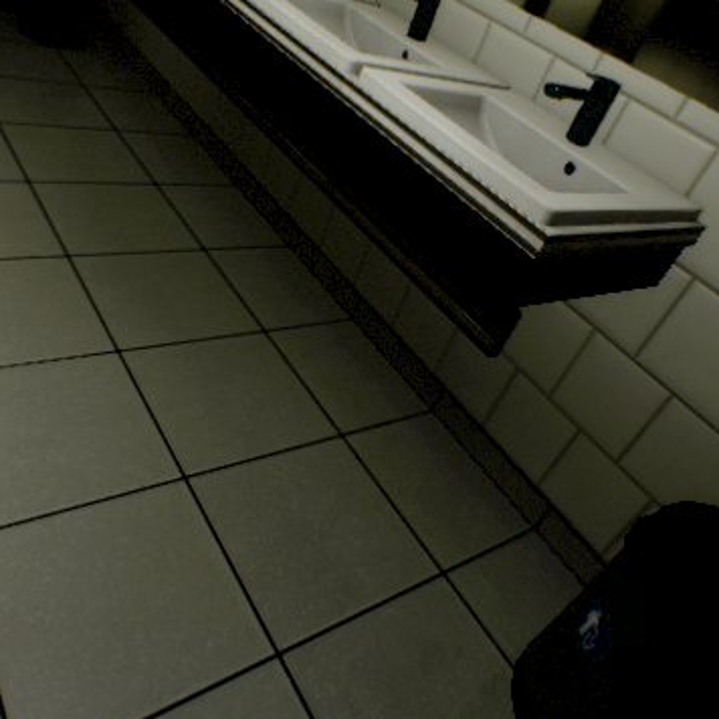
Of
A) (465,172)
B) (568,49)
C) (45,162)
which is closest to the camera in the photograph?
(465,172)

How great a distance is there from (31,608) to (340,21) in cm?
174

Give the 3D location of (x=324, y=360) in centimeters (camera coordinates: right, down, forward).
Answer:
(-12, 0, 220)

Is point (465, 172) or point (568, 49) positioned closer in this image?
point (465, 172)

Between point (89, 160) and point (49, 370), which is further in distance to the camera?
point (89, 160)

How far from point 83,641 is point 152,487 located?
40cm

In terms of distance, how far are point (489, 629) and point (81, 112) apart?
9.37 ft

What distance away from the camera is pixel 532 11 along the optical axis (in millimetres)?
1689

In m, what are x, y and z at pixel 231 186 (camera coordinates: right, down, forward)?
(-0.59, -0.79, 2.96)

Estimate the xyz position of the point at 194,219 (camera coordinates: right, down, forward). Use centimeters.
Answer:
(-68, -57, 263)

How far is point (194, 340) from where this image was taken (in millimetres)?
2059

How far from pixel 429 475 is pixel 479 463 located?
199 mm

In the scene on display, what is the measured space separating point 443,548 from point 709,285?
92 centimetres

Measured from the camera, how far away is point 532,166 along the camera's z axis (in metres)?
1.51

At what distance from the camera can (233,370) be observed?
6.59 ft

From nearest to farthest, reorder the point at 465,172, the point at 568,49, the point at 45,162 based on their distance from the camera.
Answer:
the point at 465,172, the point at 568,49, the point at 45,162

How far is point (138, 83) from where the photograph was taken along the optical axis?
139 inches

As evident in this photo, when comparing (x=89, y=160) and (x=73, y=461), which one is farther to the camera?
(x=89, y=160)

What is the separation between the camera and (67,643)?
1.25 metres

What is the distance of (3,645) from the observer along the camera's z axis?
1215 millimetres

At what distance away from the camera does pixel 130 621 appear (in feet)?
4.35

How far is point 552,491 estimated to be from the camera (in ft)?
6.12

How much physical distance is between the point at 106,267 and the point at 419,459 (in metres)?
1.24
